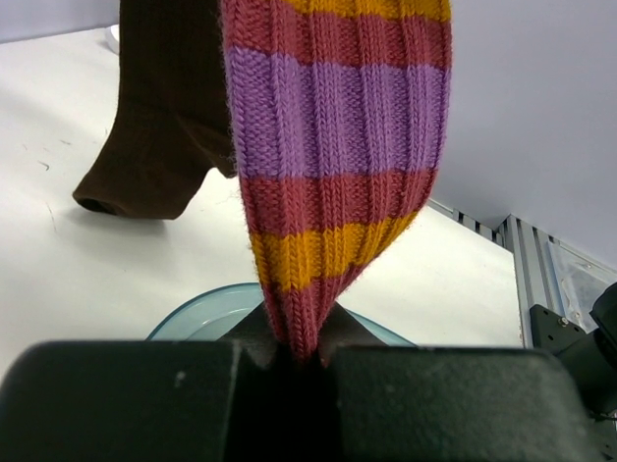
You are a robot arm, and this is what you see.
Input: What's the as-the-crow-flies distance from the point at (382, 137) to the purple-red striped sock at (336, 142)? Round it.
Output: 0.01 metres.
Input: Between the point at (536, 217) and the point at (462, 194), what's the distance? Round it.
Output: 0.12 metres.
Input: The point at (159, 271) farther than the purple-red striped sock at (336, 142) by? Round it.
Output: 0.24 metres.
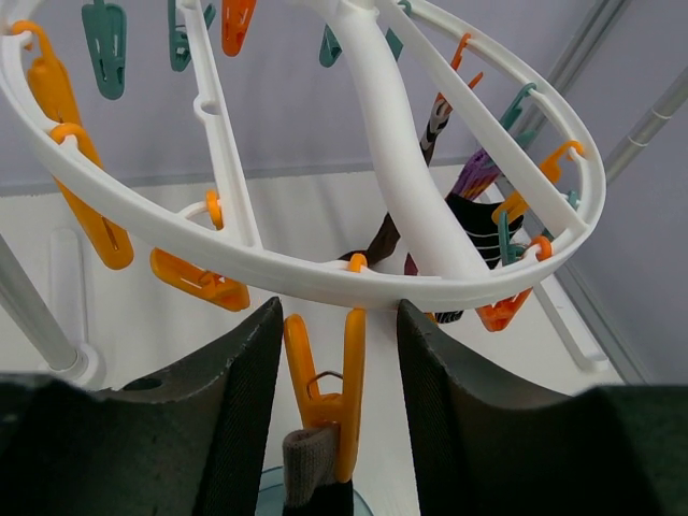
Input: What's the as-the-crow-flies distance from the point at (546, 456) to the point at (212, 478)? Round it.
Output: 0.06 metres.
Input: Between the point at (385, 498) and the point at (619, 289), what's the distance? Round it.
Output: 0.51 metres.
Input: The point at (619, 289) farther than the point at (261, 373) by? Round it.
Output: 0.57 metres.
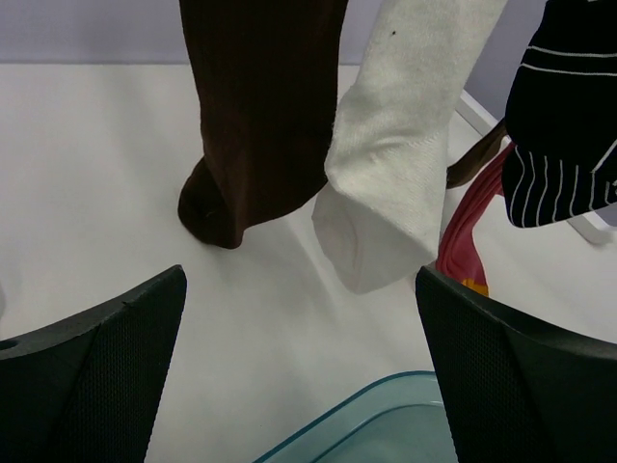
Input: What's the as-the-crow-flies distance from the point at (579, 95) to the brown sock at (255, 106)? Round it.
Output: 0.15 metres.
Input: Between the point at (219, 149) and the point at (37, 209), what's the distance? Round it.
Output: 0.17 metres.
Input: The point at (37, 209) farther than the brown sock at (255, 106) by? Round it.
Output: 0.09 metres.
